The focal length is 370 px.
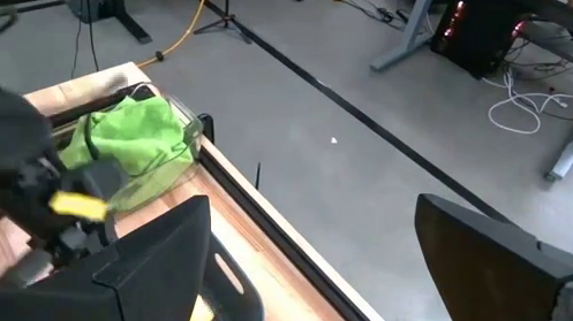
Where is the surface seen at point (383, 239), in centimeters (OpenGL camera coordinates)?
(43.4, -35.5, -169.6)

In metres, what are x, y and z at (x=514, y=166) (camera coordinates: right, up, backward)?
(1.310, -0.032, -2.150)

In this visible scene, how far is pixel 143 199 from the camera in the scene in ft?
1.972

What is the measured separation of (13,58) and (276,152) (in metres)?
1.687

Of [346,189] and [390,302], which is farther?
[346,189]

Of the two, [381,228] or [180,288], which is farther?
[381,228]

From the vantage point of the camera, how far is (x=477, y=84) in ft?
8.789

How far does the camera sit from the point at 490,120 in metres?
2.414

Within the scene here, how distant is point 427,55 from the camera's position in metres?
2.846

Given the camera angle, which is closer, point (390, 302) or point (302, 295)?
point (302, 295)

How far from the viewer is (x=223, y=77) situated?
7.672 ft

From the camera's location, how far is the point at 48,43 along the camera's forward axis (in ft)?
7.609

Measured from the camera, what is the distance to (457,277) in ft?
0.286

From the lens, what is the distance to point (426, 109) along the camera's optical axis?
7.836ft

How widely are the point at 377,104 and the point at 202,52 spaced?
1.209 meters

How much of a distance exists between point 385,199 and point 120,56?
1.818m

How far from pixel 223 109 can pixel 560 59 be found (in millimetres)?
2882

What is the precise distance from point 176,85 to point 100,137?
5.767ft

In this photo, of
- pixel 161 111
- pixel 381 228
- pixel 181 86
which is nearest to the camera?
pixel 161 111

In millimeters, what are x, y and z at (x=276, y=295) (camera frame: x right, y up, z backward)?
(-15, -194, -545)

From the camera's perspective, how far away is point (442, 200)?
0.329ft

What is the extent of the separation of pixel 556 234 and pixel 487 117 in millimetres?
854

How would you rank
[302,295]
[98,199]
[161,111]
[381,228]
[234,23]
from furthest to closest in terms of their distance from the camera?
1. [234,23]
2. [381,228]
3. [161,111]
4. [302,295]
5. [98,199]
